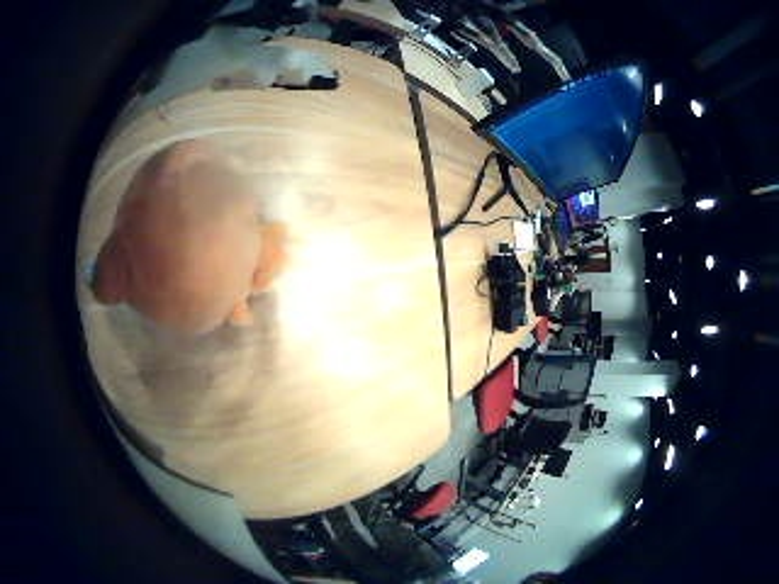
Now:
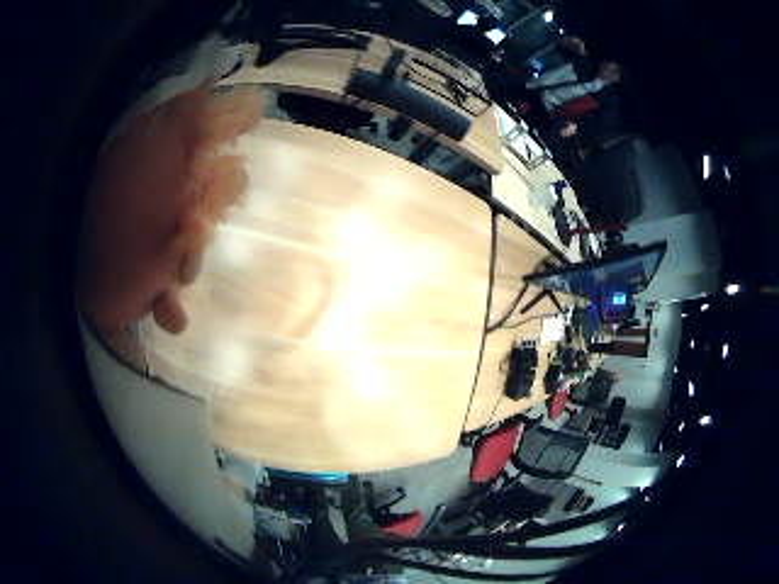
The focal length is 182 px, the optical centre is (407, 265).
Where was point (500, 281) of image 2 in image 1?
[443, 161]
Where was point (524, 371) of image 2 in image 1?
[512, 287]
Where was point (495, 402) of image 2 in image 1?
[486, 343]
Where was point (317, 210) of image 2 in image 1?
out of view
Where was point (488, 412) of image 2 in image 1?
[482, 360]
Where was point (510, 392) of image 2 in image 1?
[501, 323]
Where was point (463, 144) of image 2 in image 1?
[345, 5]
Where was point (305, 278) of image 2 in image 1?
out of view
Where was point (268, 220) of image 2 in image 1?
out of view
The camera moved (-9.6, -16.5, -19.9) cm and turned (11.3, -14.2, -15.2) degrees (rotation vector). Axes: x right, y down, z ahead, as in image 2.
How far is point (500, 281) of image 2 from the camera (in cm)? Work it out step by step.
In image 1: (443, 161)
Lens distortion: too large to triangulate
Depth by eye ≈ 55.2 cm
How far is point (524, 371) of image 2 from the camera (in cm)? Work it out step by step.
In image 1: (512, 287)
Lens distortion: too large to triangulate
Depth by eye ≈ 49.3 cm
